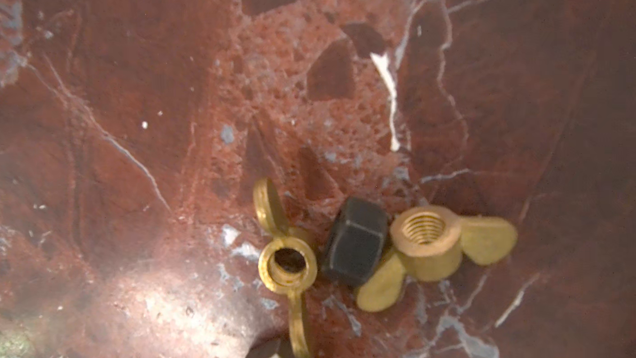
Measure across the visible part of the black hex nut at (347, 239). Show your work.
Physical span ≈ 1.4 cm
Edge pixels: (329, 233), (381, 252)
Span in the image = √((381 - 329)² + (252 - 233)²) = 55 px
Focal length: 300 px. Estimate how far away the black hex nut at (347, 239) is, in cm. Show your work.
Depth = focal length · physical span / span in the image = 300 · 1.4 / 55 = 7.6 cm
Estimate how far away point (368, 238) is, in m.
0.077
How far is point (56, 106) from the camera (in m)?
0.098
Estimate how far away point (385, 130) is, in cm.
9.2
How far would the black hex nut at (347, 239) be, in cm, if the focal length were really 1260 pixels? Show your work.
Depth = focal length · physical span / span in the image = 1260 · 1.4 / 55 = 32.1 cm
